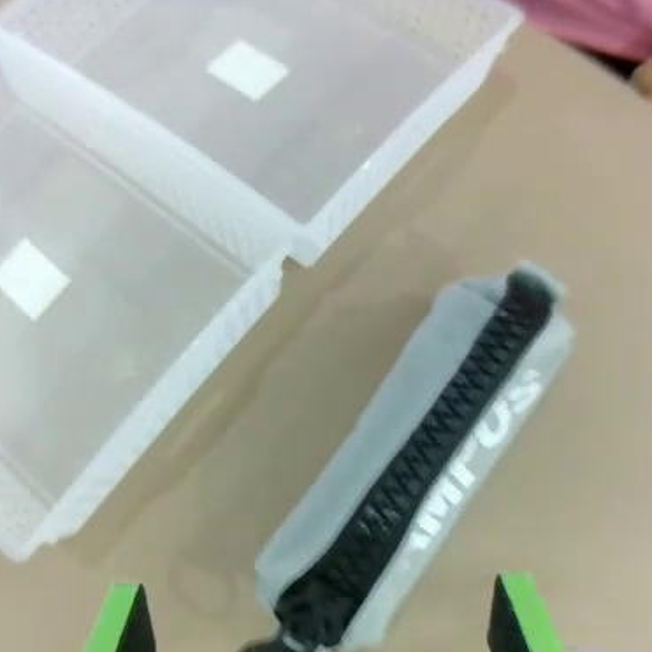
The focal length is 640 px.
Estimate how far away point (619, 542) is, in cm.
34.7
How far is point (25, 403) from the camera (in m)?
0.372
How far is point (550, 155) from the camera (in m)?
0.388
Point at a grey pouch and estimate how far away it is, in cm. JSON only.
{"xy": [368, 528], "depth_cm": 26.5}
